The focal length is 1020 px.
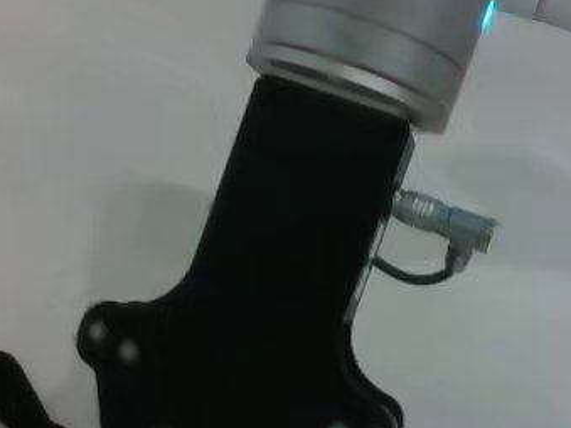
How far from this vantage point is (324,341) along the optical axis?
10.43 inches

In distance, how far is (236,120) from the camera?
23.62 inches

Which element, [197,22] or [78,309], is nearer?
[78,309]

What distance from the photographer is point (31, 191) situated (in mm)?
493

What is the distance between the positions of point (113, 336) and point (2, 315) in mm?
157

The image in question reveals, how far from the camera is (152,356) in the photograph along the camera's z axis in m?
0.270

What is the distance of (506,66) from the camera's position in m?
0.760

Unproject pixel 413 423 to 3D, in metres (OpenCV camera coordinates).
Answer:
(0.052, 0.085, 0.410)

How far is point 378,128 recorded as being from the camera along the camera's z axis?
0.265 meters

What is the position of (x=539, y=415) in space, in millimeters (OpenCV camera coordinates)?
(108, 86, 432)

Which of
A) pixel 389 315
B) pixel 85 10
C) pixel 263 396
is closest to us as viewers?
pixel 263 396

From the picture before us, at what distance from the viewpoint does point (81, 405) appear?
0.381 meters

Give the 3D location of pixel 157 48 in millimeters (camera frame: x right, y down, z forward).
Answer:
(-80, -104, 659)

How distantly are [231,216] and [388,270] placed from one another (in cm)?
22.6

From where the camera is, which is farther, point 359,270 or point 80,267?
point 80,267

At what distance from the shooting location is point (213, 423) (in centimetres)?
26.7

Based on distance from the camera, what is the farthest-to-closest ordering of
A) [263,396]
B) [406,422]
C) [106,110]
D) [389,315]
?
[106,110] → [389,315] → [406,422] → [263,396]

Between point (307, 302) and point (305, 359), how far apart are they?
0.049 feet

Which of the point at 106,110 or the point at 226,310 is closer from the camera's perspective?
the point at 226,310

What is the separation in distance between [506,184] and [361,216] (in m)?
0.358

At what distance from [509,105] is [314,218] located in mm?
468

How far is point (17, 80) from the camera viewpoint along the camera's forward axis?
0.583m

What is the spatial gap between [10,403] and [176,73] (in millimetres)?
308
